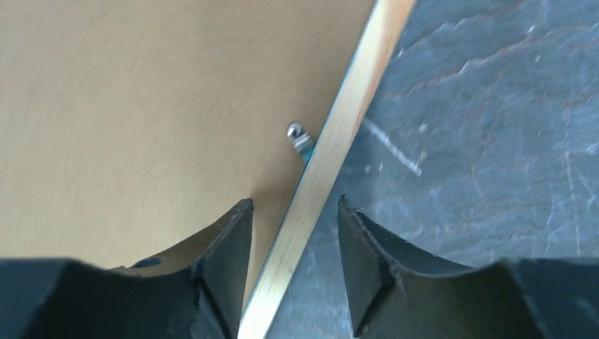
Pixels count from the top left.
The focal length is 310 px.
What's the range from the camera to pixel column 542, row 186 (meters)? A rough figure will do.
Approx. 0.16 meters
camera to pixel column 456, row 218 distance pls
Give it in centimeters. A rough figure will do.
Approx. 16 centimeters
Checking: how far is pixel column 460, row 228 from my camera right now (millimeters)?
Approx. 163 millimeters
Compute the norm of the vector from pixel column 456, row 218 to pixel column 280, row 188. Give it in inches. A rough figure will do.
Approx. 4 inches
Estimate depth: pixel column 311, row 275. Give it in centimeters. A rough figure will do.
Approx. 17 centimeters
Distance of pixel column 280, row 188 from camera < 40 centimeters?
Yep
